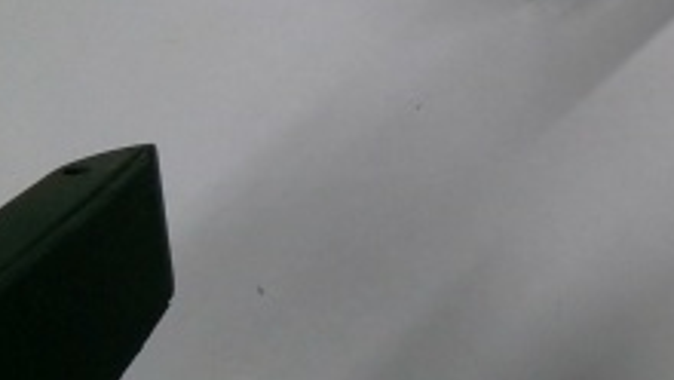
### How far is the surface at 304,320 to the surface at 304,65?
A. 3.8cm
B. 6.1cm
B. 6.1cm

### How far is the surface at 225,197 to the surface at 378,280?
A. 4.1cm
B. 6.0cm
A. 4.1cm

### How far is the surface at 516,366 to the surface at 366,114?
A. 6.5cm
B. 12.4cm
A. 6.5cm

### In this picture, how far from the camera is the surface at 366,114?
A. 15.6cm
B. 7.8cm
A. 15.6cm

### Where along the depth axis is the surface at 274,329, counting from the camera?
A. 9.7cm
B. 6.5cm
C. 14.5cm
C. 14.5cm

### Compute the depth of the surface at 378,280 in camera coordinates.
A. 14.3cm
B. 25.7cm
A. 14.3cm

